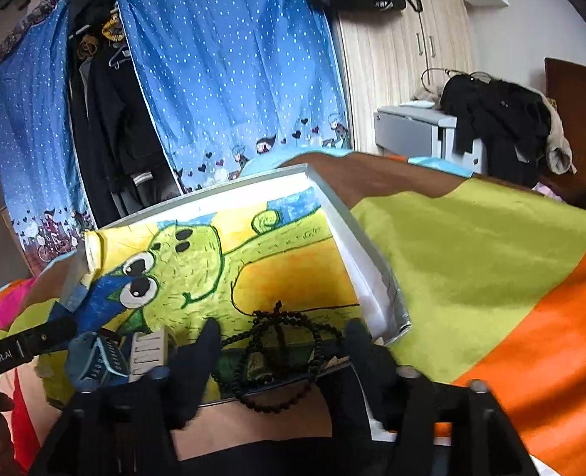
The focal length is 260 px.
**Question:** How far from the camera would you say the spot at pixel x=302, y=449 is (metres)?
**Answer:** roughly 0.142 metres

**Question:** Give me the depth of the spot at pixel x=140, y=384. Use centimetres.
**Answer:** roughly 6.2 centimetres

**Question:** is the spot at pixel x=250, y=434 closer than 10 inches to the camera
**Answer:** yep

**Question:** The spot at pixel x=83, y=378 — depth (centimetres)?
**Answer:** roughly 13.7 centimetres

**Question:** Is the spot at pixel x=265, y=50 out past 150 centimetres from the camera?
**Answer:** nope

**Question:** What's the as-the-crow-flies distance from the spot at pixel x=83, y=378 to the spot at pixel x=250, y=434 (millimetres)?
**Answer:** roughly 152 millimetres

